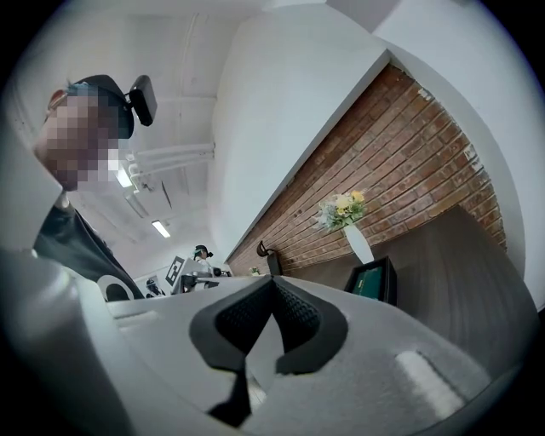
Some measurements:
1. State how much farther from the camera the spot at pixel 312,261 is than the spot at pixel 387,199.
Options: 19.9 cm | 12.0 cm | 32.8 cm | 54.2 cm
54.2 cm
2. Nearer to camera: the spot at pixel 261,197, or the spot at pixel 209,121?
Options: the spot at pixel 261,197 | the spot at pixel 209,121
the spot at pixel 261,197
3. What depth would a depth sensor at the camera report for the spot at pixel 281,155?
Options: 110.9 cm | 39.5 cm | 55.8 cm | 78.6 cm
78.6 cm
